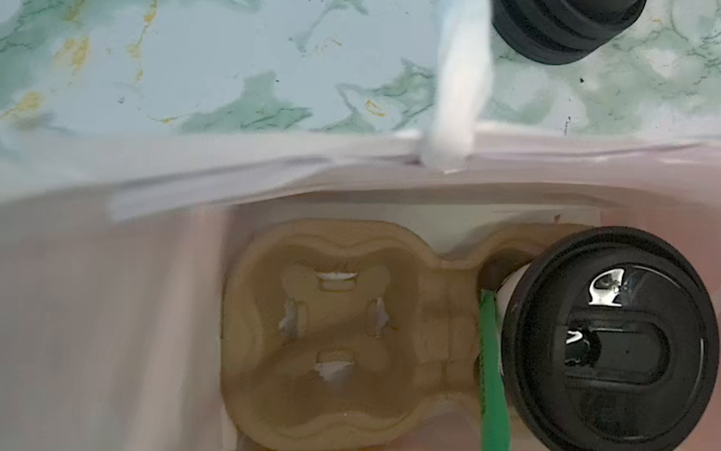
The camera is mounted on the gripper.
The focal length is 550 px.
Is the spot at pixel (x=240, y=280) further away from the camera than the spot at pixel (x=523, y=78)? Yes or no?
no

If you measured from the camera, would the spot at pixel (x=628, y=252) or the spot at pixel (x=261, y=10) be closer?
the spot at pixel (x=628, y=252)

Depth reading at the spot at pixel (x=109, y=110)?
32 centimetres

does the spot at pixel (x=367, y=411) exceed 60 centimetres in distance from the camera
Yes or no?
no

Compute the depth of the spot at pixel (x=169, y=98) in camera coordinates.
32 centimetres

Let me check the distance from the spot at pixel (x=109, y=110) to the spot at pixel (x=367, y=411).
19 centimetres

